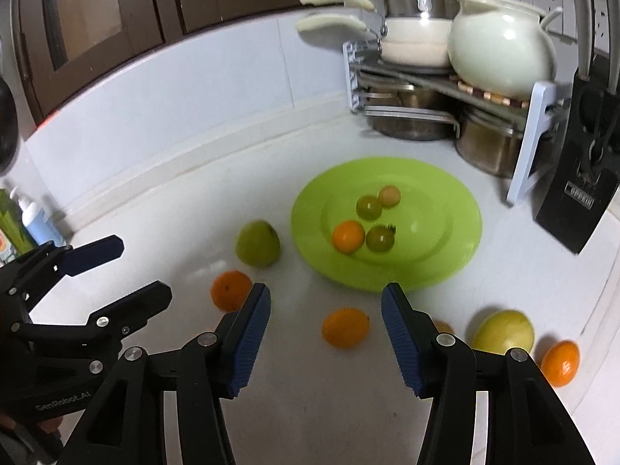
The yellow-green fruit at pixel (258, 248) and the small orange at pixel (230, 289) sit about 5.0 cm from each other.
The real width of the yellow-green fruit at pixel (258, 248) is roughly 4.5 cm.
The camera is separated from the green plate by 28.7 cm.
